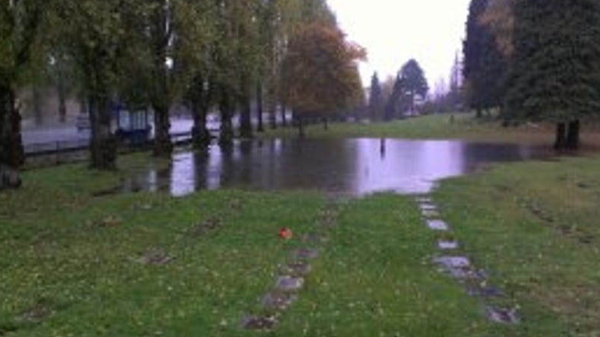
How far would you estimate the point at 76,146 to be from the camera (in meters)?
45.9

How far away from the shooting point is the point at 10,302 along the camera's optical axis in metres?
10.9

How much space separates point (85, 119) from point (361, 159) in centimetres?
3571

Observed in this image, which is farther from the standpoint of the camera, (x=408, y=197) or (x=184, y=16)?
(x=184, y=16)

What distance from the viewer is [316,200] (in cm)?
2454

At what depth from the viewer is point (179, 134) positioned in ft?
204

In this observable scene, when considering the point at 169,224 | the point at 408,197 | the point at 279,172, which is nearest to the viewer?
the point at 169,224

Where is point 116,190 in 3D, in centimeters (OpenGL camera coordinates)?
(-564, -67, -2785)

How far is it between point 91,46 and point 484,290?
18626 millimetres

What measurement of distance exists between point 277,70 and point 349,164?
30.2m

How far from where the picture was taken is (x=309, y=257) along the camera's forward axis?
603 inches

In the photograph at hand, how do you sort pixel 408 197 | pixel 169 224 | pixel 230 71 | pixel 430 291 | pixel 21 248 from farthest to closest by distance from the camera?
1. pixel 230 71
2. pixel 408 197
3. pixel 169 224
4. pixel 21 248
5. pixel 430 291

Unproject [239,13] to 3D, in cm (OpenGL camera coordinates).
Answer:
(-338, 872, -5118)

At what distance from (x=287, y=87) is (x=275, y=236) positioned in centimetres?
5339

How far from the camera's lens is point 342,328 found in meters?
9.76

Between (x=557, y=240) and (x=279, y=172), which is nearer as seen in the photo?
(x=557, y=240)

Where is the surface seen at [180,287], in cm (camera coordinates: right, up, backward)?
(-157, -157, -1195)

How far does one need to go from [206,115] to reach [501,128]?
29836 mm

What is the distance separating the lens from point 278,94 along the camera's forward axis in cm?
7221

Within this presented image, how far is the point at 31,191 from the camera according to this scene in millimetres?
25099

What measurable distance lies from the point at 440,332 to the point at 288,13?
5563 centimetres

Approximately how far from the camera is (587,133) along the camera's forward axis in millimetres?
61295

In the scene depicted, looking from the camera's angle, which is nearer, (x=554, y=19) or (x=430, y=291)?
(x=430, y=291)
